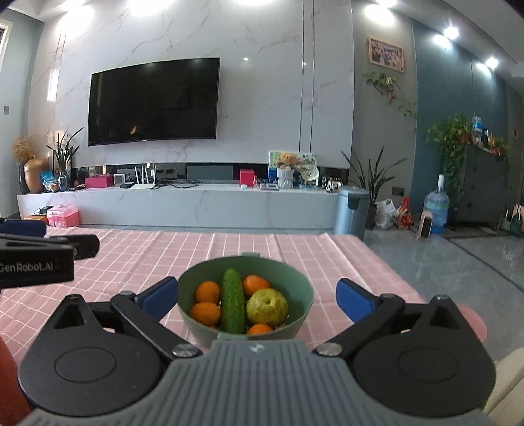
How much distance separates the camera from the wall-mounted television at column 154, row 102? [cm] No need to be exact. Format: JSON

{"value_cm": 172}

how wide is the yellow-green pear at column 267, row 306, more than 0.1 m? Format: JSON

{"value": false}

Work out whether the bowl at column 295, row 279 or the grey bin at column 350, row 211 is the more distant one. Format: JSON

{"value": "grey bin"}

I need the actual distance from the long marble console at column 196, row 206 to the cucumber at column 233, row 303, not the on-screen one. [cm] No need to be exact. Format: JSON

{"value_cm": 159}

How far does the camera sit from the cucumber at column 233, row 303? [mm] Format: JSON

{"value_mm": 345}

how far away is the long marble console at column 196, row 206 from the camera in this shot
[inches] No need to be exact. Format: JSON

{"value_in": 73}

